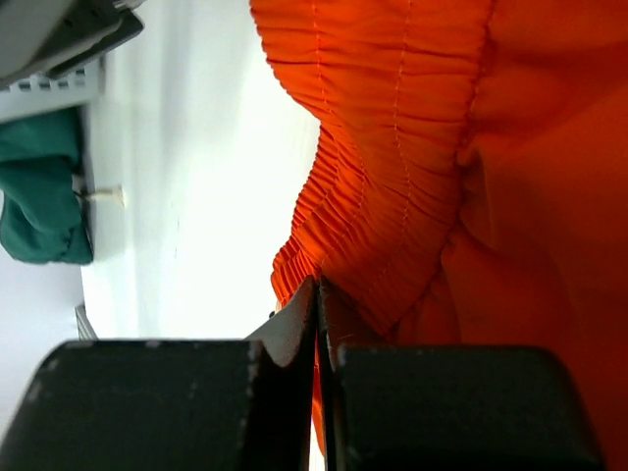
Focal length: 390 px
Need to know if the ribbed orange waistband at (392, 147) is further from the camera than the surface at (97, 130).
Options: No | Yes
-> No
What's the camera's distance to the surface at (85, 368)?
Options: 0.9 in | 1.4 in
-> 1.4 in
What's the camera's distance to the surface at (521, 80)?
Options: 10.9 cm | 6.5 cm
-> 10.9 cm
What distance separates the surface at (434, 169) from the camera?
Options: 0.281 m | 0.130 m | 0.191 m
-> 0.130 m
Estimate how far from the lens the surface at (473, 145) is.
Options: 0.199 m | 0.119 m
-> 0.119 m
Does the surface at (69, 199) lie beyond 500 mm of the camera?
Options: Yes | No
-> No
